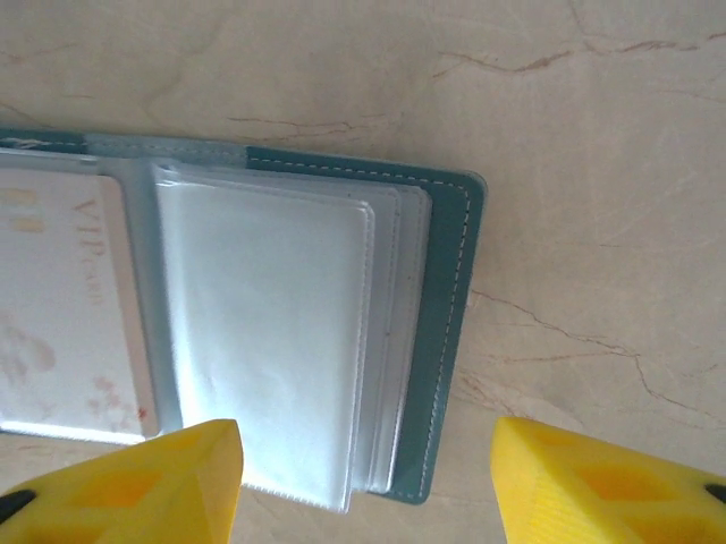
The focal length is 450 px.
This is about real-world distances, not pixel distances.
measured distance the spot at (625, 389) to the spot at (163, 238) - 14.3 centimetres
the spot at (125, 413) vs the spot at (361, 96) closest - the spot at (361, 96)
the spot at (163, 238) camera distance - 11.5 centimetres
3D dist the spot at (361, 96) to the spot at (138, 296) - 8.0 centimetres
